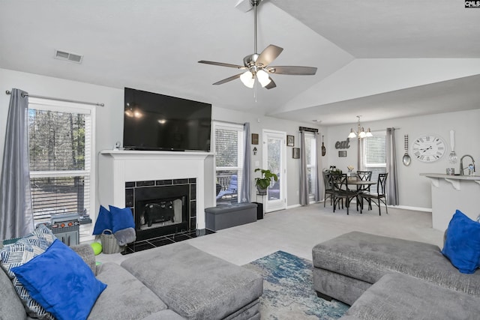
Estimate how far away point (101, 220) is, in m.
3.549
